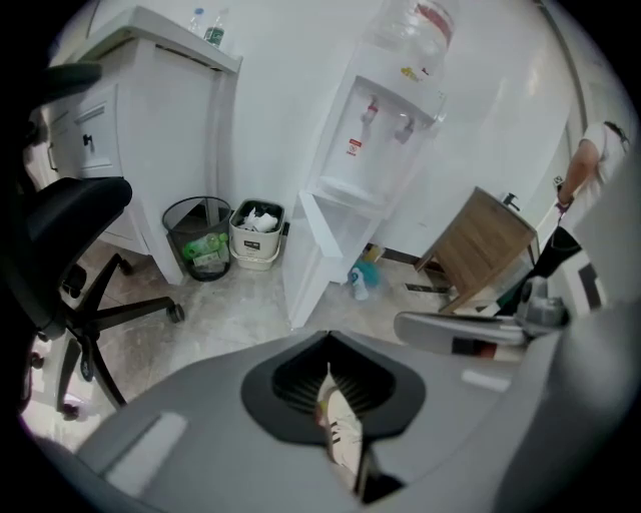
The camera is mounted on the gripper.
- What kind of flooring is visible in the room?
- The floor is a glossy, light-coloured surface with a marble-like pattern.
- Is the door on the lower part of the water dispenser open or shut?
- It is open.
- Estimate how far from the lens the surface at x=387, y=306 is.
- ~27.6 inches
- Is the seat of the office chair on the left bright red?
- No, the seat of the office chair on the left is black.
